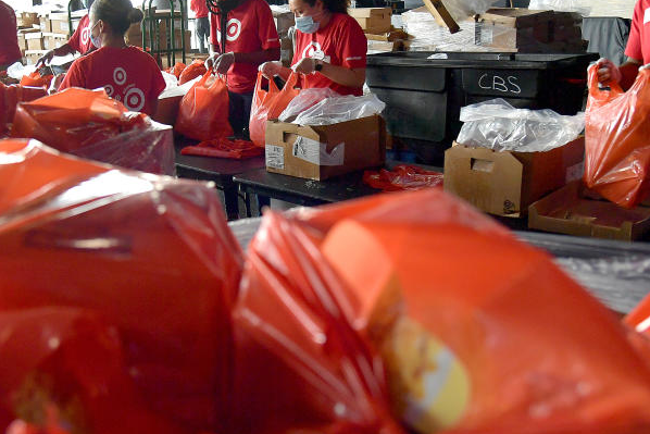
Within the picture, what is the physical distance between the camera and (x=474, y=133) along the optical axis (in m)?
2.35

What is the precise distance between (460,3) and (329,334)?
13.3 feet

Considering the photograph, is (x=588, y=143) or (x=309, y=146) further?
(x=309, y=146)

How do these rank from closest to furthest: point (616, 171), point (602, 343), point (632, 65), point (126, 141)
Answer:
1. point (602, 343)
2. point (126, 141)
3. point (616, 171)
4. point (632, 65)

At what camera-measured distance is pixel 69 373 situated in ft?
1.65

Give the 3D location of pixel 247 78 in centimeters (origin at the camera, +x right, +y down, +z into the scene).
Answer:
(-45, -80, 384)

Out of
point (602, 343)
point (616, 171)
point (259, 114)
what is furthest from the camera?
point (259, 114)

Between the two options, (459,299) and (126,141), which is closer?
(459,299)

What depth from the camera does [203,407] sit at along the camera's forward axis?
1.96 ft

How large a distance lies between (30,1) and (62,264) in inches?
496

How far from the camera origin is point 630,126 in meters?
2.01

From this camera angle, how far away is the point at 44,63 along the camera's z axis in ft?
14.3

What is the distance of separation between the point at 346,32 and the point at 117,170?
2.66 metres

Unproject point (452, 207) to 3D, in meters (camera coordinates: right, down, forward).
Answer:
(0.10, -0.01, 0.51)

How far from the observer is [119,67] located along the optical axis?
2762mm

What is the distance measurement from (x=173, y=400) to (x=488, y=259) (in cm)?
30

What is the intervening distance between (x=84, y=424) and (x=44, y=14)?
31.6ft

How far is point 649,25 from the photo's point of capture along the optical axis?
2562 mm

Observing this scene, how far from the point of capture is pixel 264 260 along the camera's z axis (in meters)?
0.56

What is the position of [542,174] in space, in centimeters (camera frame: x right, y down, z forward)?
(69, -14, 220)

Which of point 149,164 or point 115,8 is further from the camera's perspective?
point 115,8

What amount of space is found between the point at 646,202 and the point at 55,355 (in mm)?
2054

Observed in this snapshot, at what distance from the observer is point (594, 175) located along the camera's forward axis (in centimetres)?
213
